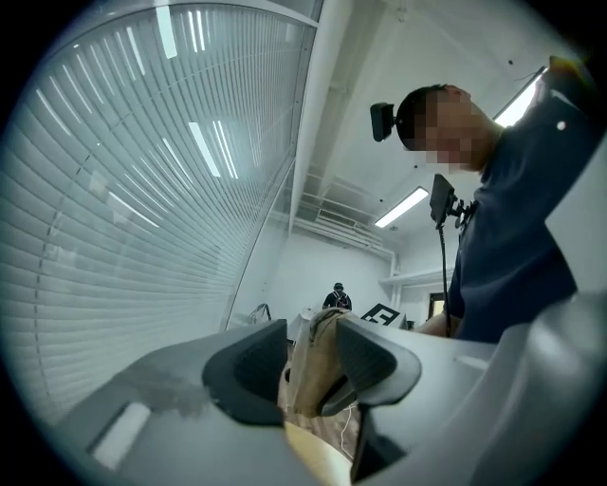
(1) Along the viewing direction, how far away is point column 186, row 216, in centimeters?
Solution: 32.6cm
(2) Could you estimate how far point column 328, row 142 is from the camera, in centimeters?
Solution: 222.3cm
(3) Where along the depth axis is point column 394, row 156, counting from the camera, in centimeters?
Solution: 196.2cm
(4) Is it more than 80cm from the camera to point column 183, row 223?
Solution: no
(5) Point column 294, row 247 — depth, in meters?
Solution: 3.568m
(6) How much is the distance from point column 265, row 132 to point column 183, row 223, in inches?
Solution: 22.6in
